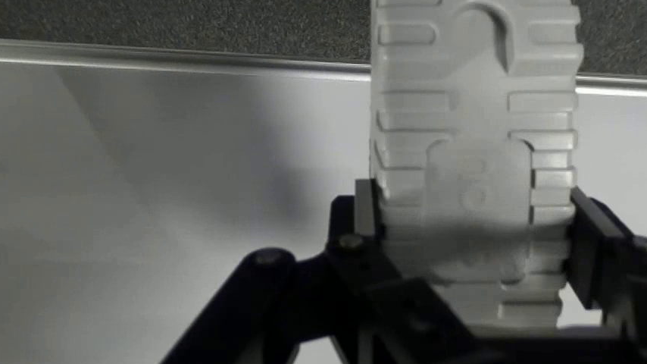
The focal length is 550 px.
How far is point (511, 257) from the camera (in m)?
0.15
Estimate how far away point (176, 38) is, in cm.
171.1
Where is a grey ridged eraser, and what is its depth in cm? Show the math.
Location: (477, 104)
Edges: (369, 144), (575, 146)
Span in pixels = √((575 − 369)² + (146 − 144)²) = 206 px
Actual span ≈ 5.4 cm
Depth = focal length × actual span / span in pixels = 550 × 5.4 / 206 = 14.4 cm
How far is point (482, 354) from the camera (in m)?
0.09
